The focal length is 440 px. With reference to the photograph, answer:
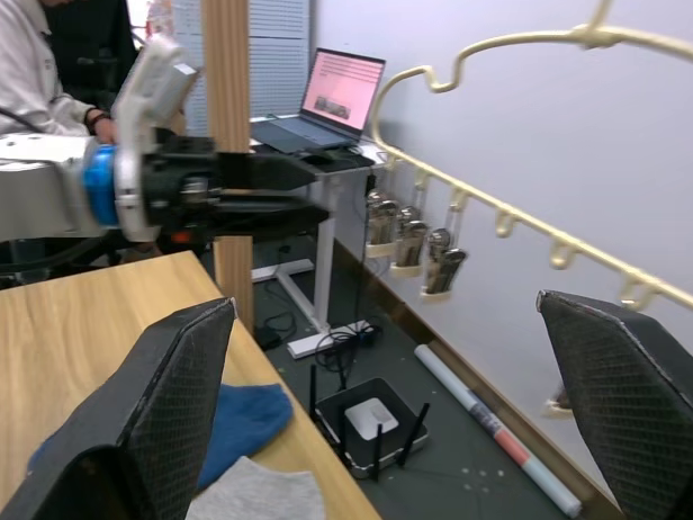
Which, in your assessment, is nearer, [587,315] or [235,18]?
[587,315]

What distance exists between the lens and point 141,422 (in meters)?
0.06

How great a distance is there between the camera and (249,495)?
347 millimetres

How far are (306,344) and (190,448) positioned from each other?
4.424 feet

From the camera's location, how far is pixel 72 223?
0.852ft

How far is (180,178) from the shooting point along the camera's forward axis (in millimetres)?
249

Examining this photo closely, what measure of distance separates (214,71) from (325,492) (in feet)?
1.43

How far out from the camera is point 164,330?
0.08 m

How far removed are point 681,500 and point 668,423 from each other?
1.0 centimetres

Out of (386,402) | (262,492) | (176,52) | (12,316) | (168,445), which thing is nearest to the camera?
(168,445)

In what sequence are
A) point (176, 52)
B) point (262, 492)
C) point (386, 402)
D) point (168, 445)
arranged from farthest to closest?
point (386, 402) → point (262, 492) → point (176, 52) → point (168, 445)

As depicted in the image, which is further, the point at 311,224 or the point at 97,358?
the point at 97,358

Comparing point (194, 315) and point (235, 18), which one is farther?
point (235, 18)

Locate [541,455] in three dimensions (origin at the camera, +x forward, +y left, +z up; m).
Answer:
(1.163, -0.525, -0.525)

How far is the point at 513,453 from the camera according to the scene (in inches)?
46.95

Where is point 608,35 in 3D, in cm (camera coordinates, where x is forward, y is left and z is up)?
(19.0, -11.5, 9.9)

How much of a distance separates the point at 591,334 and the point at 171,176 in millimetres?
228

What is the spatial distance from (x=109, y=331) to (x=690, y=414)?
55.4 centimetres

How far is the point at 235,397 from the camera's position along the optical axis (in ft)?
1.37

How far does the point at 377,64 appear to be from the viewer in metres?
1.26

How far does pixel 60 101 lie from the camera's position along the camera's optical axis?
1.13m

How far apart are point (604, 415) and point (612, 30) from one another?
0.18 metres

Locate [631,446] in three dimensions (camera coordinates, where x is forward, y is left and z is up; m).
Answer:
(0.071, -0.047, -0.031)
